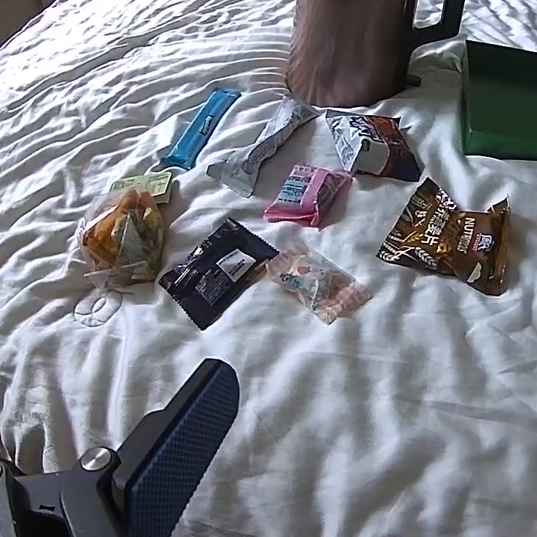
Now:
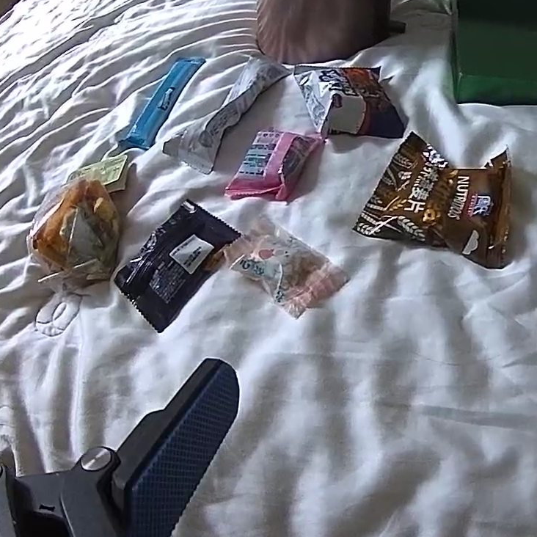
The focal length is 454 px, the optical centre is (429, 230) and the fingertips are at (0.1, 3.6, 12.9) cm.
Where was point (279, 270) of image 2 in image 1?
[315, 284]
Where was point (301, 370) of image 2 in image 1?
[332, 367]
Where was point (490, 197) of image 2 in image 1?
[491, 237]
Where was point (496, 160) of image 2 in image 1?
[497, 206]
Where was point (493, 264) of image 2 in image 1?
[491, 292]
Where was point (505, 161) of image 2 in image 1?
[505, 207]
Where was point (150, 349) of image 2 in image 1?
[194, 343]
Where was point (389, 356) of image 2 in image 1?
[406, 360]
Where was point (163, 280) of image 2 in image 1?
[209, 285]
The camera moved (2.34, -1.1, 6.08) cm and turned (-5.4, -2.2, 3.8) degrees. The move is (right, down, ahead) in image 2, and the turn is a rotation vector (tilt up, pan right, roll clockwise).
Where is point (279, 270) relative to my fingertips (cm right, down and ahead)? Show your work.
Match in image 1: (315, 284)
Lens distortion: small
Corrected for the turn = (315, 284) rotated by (5.4, 2.2, -3.8) degrees = (336, 247)
Disparity in x = 336 − 279 = 57 px
Pixels from centre = 336 − 429 = -93 px
Depth = (focal length × move right − pixels from centre × move ahead) / disparity = (454 × 2.34 − (-93) × 6.08) / 57 = (1062.36 − (-565.44)) / 57 = 1627.8 / 57 = 28.6 cm
Right of the camera ≈ -9.9 cm
Down from the camera ≈ 2.6 cm
From the fingertips = (right, down, depth) − fingertips = (-9.9, 2.6, 28.6) − (0.1, 3.6, 12.9) = (-10.0, -1.0, 15.7) cm
Between the fingers? no
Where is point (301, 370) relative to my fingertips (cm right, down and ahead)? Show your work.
Match in image 1: (332, 367)
Lens distortion: large, but it mostly cancels out here
Corrected for the turn = (332, 367) rotated by (5.4, 2.2, -3.8) degrees = (360, 326)
Disparity in x = 360 − 301 = 59 px
Pixels from centre = 360 − 429 = -69 px
Depth = (focal length × move right − pixels from centre × move ahead) / disparity = (454 × 2.34 − (-69) × 6.08) / 59 = (1062.36 − (-419.52)) / 59 = 1481.88 / 59 = 25.1 cm
Right of the camera ≈ -7.5 cm
Down from the camera ≈ 8.3 cm
From the fingertips = (right, down, depth) − fingertips = (-7.5, 8.3, 25.1) − (0.1, 3.6, 12.9) = (-7.6, 4.7, 12.2) cm
Between the fingers? no
